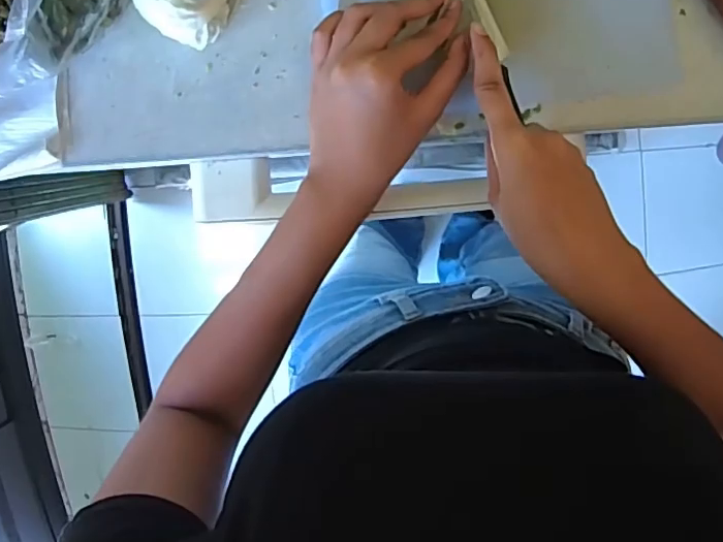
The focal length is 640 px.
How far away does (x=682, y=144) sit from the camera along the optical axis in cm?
131.5

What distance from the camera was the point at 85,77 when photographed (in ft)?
1.31

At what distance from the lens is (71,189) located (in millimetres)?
1001

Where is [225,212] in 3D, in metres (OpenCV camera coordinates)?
(-0.095, -0.039, 0.434)

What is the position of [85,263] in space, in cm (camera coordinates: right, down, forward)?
(-63.3, 0.3, 136.6)

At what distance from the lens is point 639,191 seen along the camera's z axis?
1.32 m

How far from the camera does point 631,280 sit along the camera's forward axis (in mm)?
328

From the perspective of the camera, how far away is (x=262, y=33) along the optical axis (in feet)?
1.29

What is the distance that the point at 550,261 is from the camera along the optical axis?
1.091ft

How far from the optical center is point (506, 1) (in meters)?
0.38

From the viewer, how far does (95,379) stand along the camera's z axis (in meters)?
1.41

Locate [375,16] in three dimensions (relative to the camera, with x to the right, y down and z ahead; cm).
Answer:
(0.7, -14.9, 35.3)
